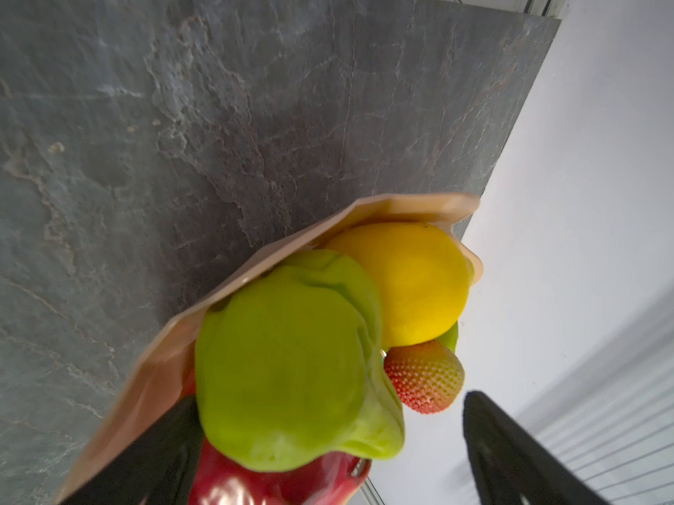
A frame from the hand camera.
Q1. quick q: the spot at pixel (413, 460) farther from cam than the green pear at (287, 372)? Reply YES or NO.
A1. YES

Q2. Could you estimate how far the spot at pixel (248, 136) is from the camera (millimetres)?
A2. 124 mm

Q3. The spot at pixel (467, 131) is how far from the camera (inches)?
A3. 9 in

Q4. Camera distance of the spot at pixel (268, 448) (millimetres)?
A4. 74 mm

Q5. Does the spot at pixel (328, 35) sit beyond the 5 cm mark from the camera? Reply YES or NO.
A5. YES

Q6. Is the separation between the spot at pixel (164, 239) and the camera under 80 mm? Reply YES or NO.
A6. NO

